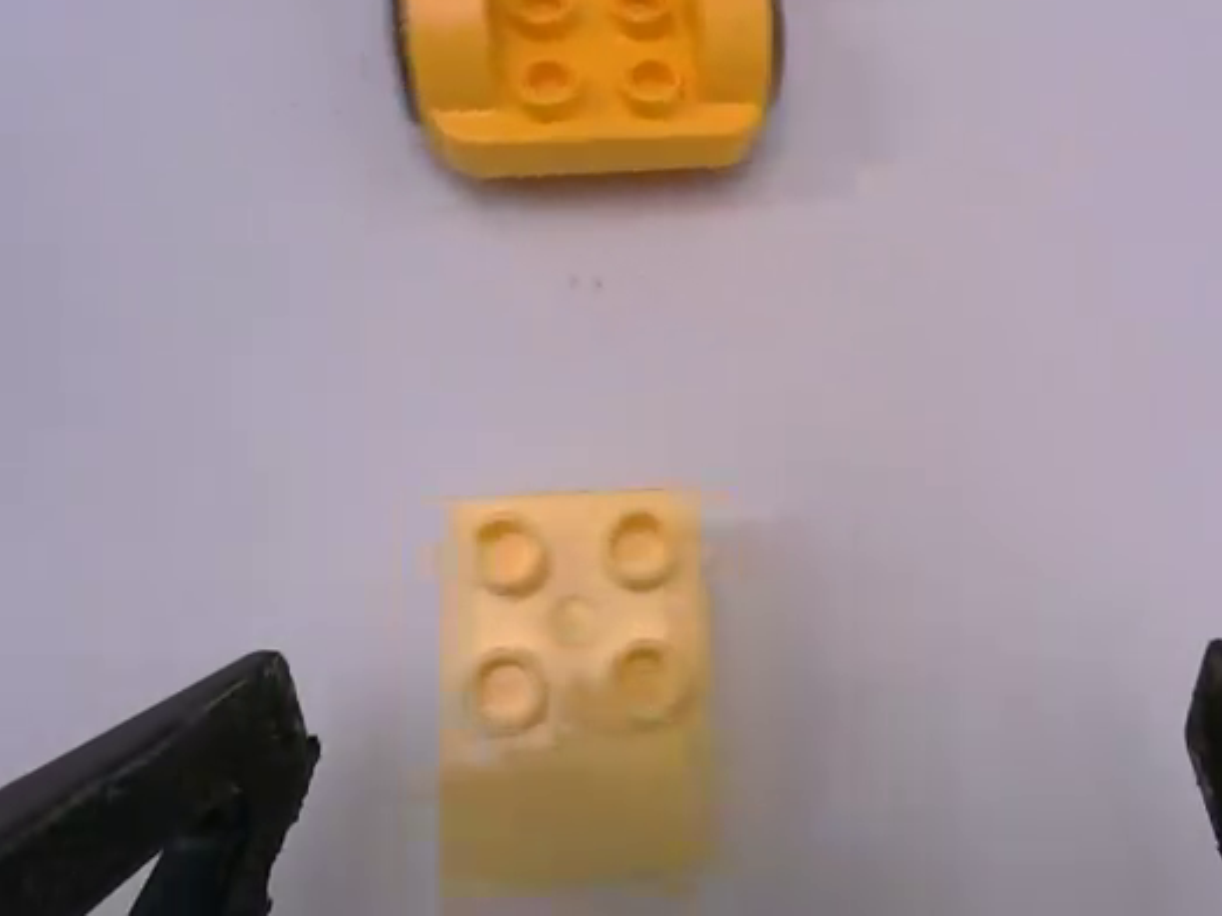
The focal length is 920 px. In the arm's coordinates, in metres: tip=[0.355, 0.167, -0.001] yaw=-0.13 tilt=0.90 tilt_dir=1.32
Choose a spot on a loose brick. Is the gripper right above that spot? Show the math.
Loose brick: at (573, 683)
Going straight down, the gripper lands at: (727, 714)
Error right in the picture: about -0.018 m
Error up in the picture: about 0.003 m
Picture right, in the arm's axes = (cos(yaw), sin(yaw)) = (cos(-0.13), sin(-0.13)) = (0.992, -0.130)
Picture up, in the arm's axes = (-sin(yaw), cos(yaw)) = (0.130, 0.992)
Move = error right * picture right + error up * picture up = -0.018 * (0.992, -0.130) + 0.003 * (0.130, 0.992) = (-0.017, 0.005) m
Target = tip + move = (0.355, 0.167) + (-0.017, 0.005) = (0.338, 0.172) m
Distance to move = sqrt((-0.017)^2 + 0.005^2) = 0.018 m
Lined up (within 0.02 m)? 0.018 < 0.02, so yes
